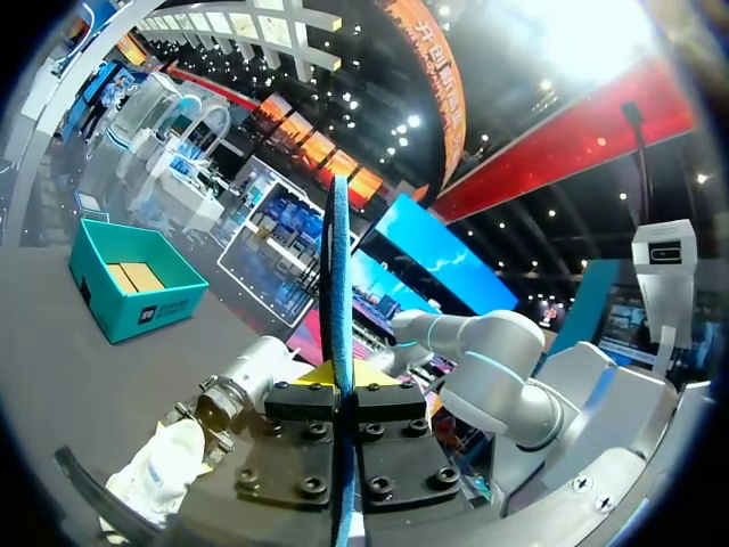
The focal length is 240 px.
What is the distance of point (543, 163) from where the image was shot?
2645 mm

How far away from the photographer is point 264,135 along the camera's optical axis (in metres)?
5.542

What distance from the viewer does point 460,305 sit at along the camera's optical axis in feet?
7.905

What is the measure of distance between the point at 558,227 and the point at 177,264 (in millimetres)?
5878

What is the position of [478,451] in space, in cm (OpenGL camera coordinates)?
(123.7, -180.9, -169.6)

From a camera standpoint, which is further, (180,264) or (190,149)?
(190,149)

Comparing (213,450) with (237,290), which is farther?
(237,290)

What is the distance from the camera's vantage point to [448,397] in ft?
0.999

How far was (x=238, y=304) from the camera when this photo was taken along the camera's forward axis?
2.991 meters

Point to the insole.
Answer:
(338, 275)

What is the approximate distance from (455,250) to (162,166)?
18.473 ft

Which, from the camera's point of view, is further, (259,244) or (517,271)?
(517,271)

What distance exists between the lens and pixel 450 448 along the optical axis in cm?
245.4

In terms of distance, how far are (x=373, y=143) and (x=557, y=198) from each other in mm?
4812

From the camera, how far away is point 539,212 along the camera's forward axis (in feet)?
12.865

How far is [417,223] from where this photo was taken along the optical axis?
2.388 m

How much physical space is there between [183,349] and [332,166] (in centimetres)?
619.2

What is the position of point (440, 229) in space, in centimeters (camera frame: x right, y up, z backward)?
(87.5, 45.0, -239.4)
